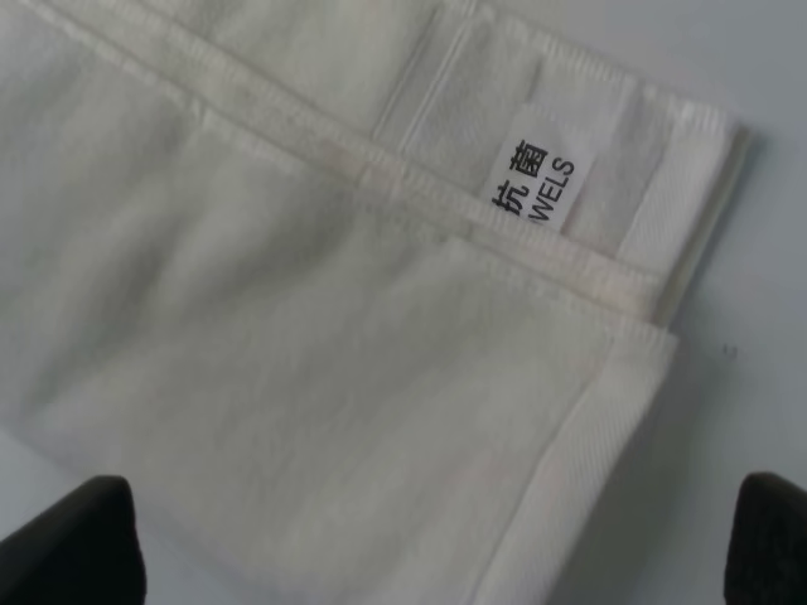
[request] what sideways move puts the gripper in line with the small white label near [536, 182]?
[reply] right: 0.041m
[request] Range to the towel near [291, 353]?
[reply] 0.258m
[request] With 0.33m more along my pointing direction, would I still be short of the small white label near [536, 182]?
[reply] no
[request] by how far is the small white label near [536, 182] above or below the gripper axis in the wrist cam image
[reply] up: 0.016m
[request] Could you tell me how far to the left or right the towel near [291, 353] is from the fingers?
[reply] left: 0.041m
